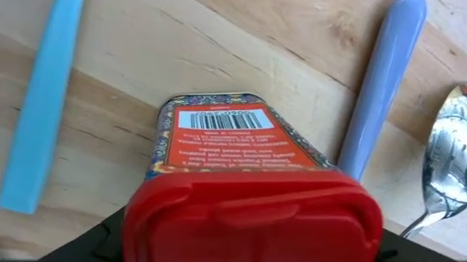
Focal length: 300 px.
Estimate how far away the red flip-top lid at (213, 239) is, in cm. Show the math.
Real size ≈ 4.8 cm
Edge pixels: (123, 239), (379, 239)
Size in pixels = 379 − 123 = 256 px
Depth = focal length × real size ÷ size in pixels = 300 × 4.8 ÷ 256 = 5.6 cm
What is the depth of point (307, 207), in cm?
5.3
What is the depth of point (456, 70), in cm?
13.8
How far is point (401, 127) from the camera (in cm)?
14.4
